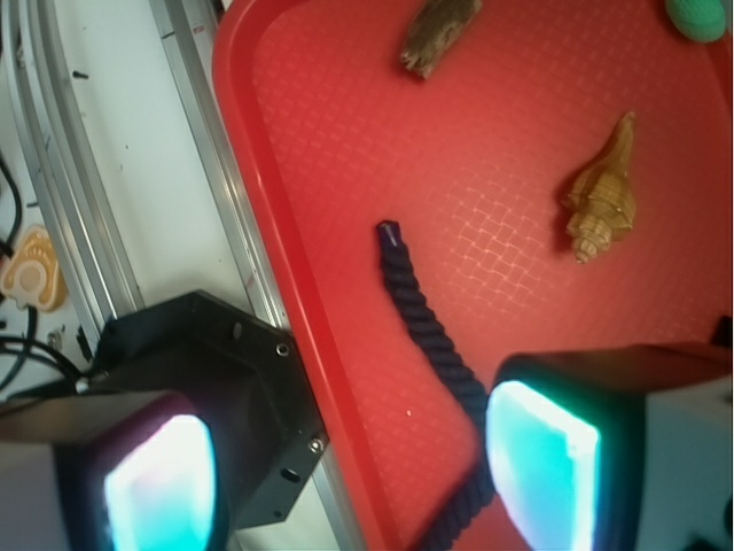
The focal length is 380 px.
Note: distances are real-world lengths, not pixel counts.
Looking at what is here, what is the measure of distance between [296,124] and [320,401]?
0.147m

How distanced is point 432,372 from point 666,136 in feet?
0.567

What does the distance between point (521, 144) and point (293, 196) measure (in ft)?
0.391

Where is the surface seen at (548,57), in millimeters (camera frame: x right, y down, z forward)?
(100, -111, 178)

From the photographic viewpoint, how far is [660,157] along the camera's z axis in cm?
17.9

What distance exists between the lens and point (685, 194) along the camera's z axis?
0.592ft

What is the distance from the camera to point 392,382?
21.1 centimetres

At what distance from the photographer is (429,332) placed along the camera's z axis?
19.9 centimetres

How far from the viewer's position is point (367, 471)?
21.5 centimetres

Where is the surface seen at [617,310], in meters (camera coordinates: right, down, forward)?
(0.142, 0.016, 0.193)

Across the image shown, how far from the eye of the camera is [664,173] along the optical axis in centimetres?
18.0

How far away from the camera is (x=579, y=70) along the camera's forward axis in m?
0.178

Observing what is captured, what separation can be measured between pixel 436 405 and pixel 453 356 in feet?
0.105

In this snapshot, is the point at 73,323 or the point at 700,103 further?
the point at 73,323

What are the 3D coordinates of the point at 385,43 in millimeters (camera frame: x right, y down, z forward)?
(19, -119, 185)

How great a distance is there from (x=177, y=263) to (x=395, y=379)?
139mm

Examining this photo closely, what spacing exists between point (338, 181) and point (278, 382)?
0.112 meters

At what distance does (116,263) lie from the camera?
0.215 meters

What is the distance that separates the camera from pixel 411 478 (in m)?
0.218
